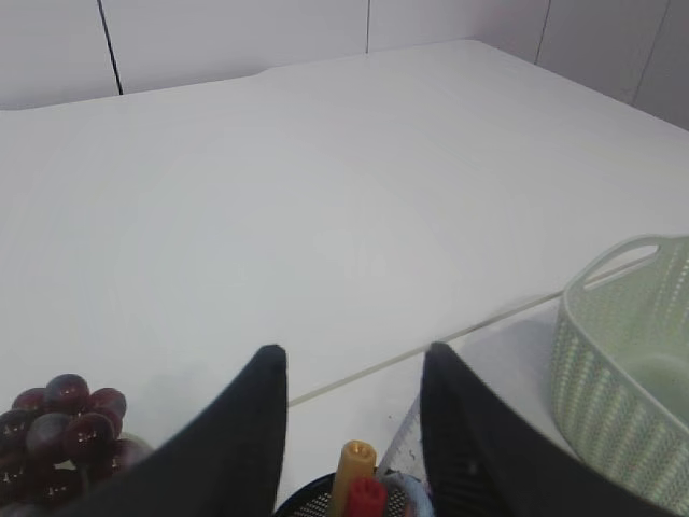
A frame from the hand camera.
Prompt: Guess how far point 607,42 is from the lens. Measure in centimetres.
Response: 111.5 centimetres

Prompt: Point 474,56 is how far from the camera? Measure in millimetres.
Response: 892 millimetres

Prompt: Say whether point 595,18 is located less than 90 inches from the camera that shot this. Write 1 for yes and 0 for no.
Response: 1

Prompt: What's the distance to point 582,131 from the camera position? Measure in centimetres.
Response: 66.6 centimetres

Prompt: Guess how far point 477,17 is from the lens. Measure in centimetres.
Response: 94.2 centimetres

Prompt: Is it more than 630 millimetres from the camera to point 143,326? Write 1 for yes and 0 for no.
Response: 0

